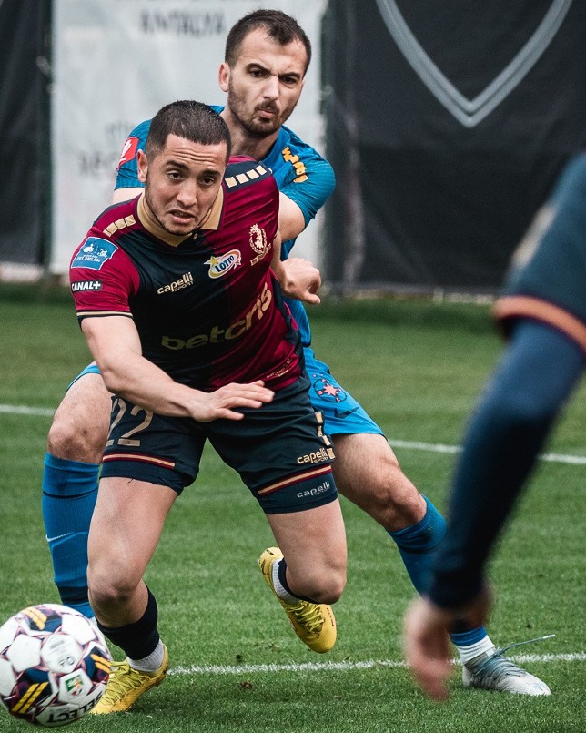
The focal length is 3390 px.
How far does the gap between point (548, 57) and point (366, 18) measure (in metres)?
2.16

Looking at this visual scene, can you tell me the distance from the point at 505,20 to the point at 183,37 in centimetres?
427

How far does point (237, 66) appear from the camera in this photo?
11447 millimetres

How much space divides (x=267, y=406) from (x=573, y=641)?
6.15 feet

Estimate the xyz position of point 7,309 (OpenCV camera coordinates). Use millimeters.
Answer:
(-3014, -606, 35793)

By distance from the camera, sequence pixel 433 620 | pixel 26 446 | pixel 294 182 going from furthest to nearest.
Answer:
pixel 26 446 > pixel 294 182 > pixel 433 620

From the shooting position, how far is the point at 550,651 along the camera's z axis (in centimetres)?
1151

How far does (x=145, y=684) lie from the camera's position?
10204 mm

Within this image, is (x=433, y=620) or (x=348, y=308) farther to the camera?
(x=348, y=308)

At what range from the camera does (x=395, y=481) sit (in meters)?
10.8

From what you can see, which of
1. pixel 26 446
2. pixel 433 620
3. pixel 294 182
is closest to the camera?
pixel 433 620

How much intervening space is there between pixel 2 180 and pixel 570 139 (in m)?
7.97

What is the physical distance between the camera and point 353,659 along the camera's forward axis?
11.3 metres

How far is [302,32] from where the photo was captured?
38.4ft

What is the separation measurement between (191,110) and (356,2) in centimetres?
2218

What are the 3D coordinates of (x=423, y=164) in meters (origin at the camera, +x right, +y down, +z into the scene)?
(1.19, -1.85, 30.98)

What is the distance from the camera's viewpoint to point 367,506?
1094cm

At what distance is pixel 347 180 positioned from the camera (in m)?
31.5

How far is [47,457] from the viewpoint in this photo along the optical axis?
1135 cm

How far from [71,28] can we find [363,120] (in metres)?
4.61

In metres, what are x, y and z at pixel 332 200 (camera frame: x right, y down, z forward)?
(0.37, -1.55, 31.59)

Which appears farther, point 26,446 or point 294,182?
point 26,446

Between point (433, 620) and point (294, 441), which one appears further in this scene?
point (294, 441)
